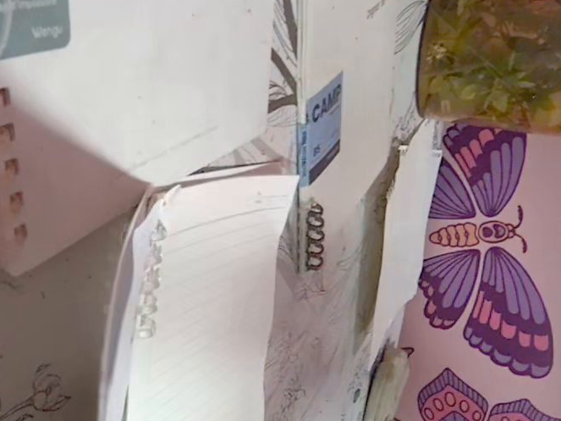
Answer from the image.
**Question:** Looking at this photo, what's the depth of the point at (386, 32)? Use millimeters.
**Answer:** 493mm

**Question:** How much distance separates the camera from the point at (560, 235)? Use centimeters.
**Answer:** 79.8cm

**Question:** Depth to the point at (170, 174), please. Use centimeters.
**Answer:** 22.6cm

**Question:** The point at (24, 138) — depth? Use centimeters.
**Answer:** 15.0cm

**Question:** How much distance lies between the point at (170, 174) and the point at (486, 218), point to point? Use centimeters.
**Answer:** 65.9cm

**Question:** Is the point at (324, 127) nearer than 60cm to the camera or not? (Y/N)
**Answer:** Y

